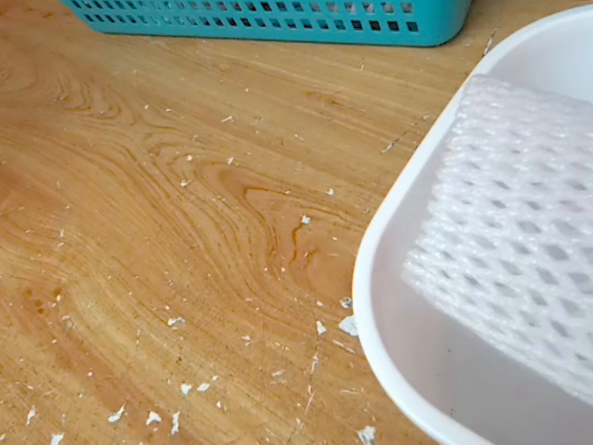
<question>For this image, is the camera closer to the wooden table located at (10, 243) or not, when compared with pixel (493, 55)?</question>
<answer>nope</answer>
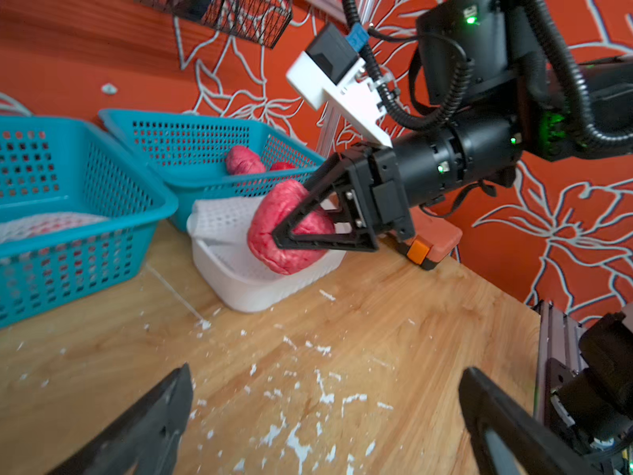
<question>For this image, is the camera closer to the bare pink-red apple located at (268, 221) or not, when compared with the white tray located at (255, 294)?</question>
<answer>yep</answer>
